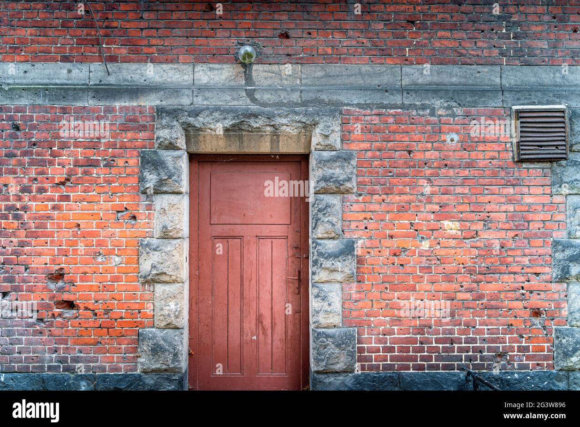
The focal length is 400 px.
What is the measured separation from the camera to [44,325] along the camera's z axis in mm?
3908

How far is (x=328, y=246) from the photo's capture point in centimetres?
399

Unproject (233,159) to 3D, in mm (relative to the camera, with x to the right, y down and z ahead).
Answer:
(-602, -580, 4261)

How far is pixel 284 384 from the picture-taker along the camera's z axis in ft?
13.9

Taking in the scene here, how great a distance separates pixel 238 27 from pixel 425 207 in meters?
2.62

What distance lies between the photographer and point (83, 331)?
12.9ft

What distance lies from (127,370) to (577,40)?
5.62 metres

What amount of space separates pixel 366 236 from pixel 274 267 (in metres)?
1.01

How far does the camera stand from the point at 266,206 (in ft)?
13.9

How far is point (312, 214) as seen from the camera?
4.03 metres

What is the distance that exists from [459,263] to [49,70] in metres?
4.54

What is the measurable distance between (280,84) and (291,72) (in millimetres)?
165

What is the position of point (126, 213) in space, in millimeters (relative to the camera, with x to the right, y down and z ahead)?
(-1619, 4, 3963)

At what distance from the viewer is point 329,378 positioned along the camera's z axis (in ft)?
13.0

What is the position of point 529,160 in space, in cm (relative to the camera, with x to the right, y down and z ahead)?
(241, -53, 404)

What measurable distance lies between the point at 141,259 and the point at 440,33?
377cm

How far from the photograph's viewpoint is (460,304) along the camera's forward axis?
4.01 metres

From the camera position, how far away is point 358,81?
4067 mm
